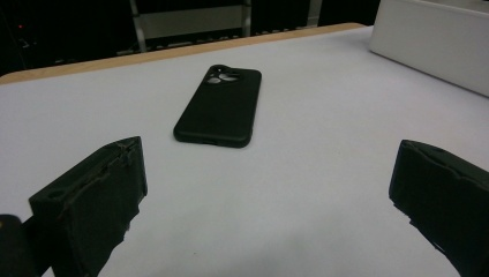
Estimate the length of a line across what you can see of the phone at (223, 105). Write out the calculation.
True size ~ 7.5 cm
Opposite edges: (190, 100), (254, 111)
Size in the image = sqrt((254 - 190)**2 + (111 - 100)**2) = 65 px
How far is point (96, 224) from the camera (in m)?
0.062
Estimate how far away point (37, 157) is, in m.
0.226
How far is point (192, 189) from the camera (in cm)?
20.3
